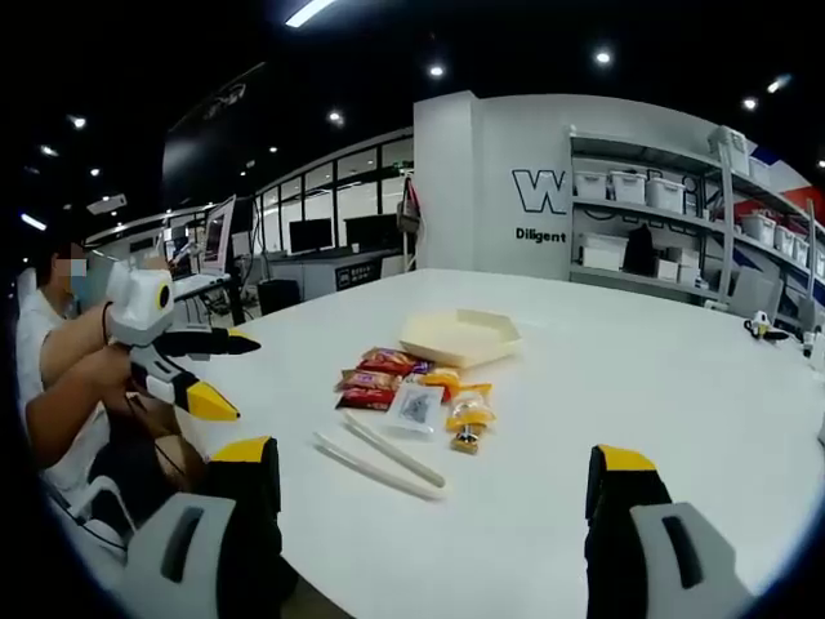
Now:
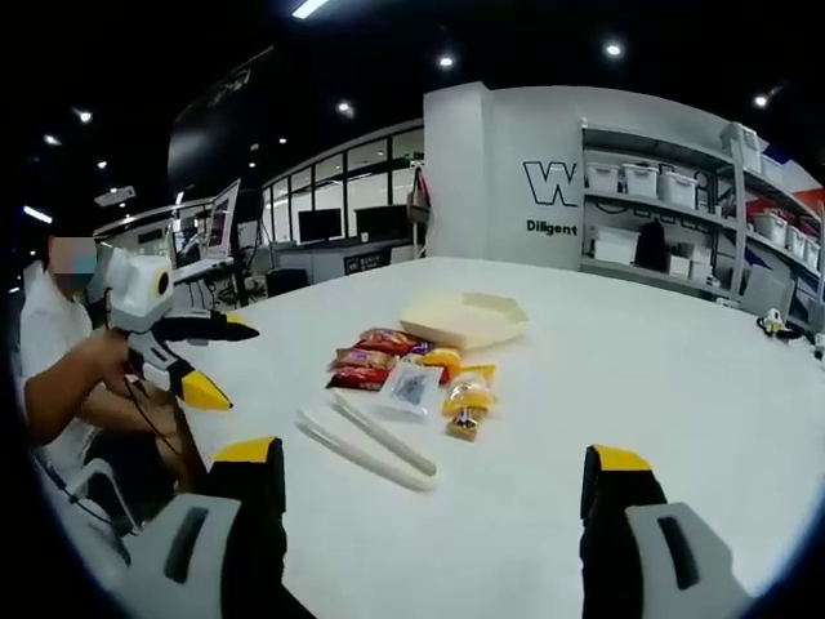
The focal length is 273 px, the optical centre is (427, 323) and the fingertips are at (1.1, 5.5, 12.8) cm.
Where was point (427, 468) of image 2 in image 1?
[436, 481]
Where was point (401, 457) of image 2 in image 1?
[411, 471]
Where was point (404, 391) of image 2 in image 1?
[410, 411]
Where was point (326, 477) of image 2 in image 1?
[346, 493]
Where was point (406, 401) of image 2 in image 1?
[413, 420]
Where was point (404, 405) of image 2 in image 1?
[411, 424]
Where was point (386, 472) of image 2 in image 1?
[398, 485]
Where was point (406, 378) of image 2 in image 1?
[411, 398]
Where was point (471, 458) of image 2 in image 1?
[475, 471]
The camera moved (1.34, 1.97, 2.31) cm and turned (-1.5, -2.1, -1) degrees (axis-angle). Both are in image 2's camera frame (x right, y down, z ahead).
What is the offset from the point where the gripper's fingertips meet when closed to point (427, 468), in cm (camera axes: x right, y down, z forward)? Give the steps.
In image 1: (436, 481)
Lens distortion: too large to triangulate
Estimated depth ~ 18.9 cm
Right of the camera ~ -0.1 cm
Down from the camera ~ 11.2 cm
Offset = (right, down, depth) - fingertips = (-0.1, 11.2, 18.9) - (1.1, 5.5, 12.8) = (-1.2, 5.7, 6.1) cm
Would the fingertips close on that exact spot? no
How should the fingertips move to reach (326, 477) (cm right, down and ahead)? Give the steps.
In image 1: (346, 493)
Lens distortion: significant, but it mostly cancels in the depth
Without the rotation = (346, 493) rotated by (1.5, 2.1, 1) degrees = (355, 480)
Shift in x = 355 - 326 = 29 px
Pixels from centre = 355 - 427 = -72 px
Depth = (focal length * move right - pixels from centre * move ahead) / shift = (273 * 1.34 - (-72) * 2.31) / 29 = (365.82 - (-166.32)) / 29 = 532.14 / 29 = 18.3 cm
Right of the camera ~ -8.1 cm
Down from the camera ~ 12.4 cm
Offset = (right, down, depth) - fingertips = (-8.1, 12.4, 18.3) - (1.1, 5.5, 12.8) = (-9.2, 6.9, 5.5) cm
Would the fingertips close on that exact spot? no
